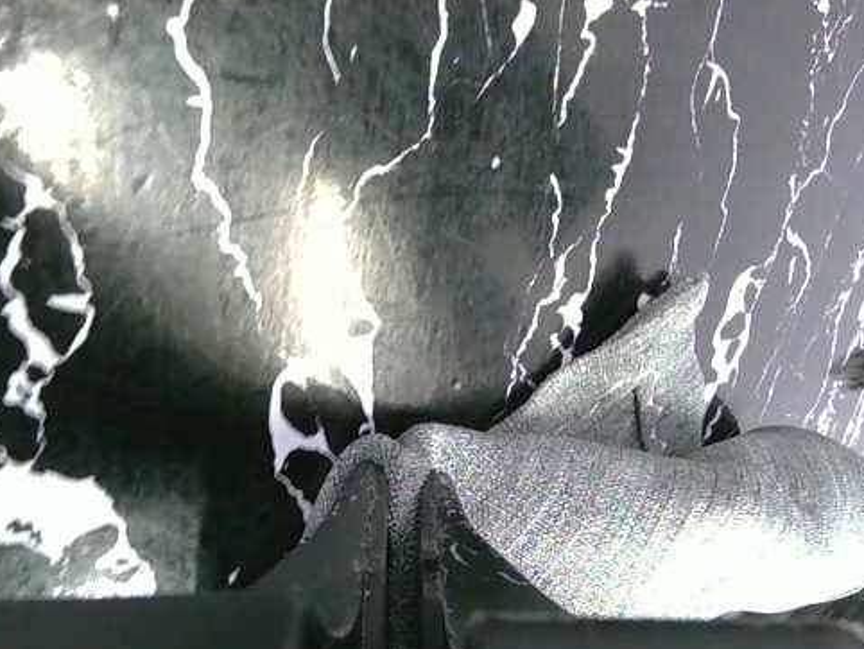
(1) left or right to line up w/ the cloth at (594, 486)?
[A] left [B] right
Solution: B
